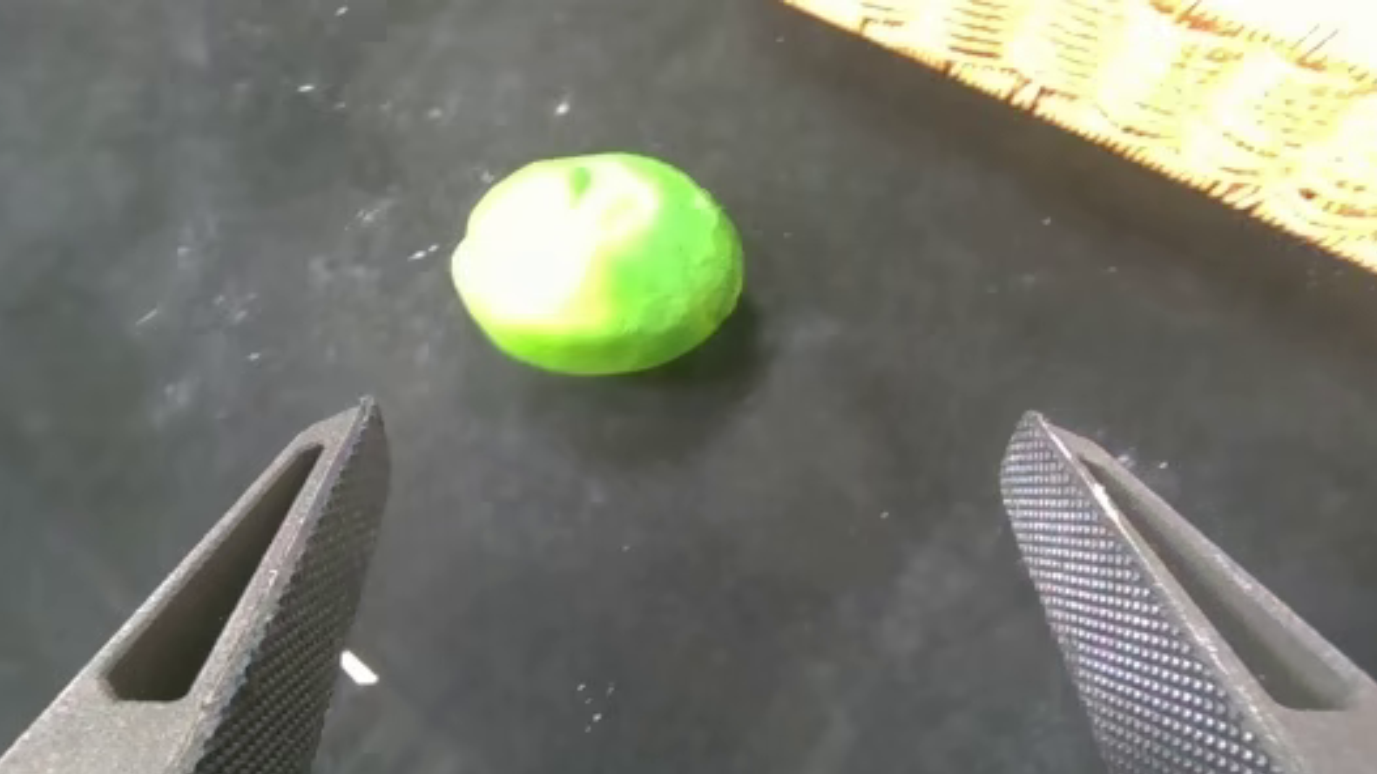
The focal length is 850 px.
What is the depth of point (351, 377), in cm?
30.9
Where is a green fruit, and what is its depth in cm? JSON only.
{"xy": [599, 252], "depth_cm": 23.1}
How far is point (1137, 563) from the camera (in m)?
0.094
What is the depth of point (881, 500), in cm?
25.1
